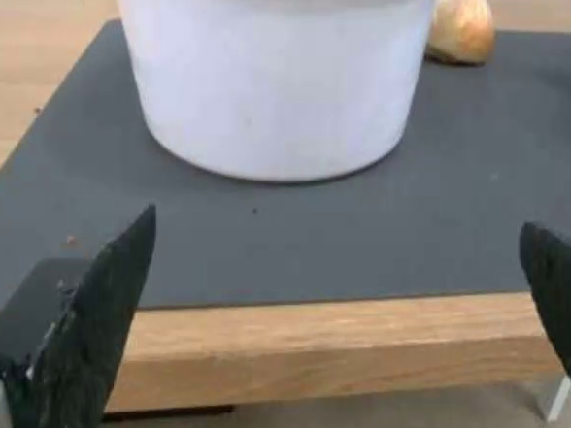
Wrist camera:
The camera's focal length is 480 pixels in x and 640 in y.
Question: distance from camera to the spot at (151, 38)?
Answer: 267 millimetres.

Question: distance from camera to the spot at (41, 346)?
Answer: 81 millimetres.

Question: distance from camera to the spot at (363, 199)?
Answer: 295 millimetres.

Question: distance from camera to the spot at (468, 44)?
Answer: 454 millimetres.

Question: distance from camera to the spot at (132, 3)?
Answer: 263 millimetres.

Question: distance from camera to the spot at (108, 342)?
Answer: 104 millimetres.

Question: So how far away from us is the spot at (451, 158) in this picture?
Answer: 338 millimetres.

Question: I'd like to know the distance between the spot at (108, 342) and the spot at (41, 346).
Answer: 24 millimetres.

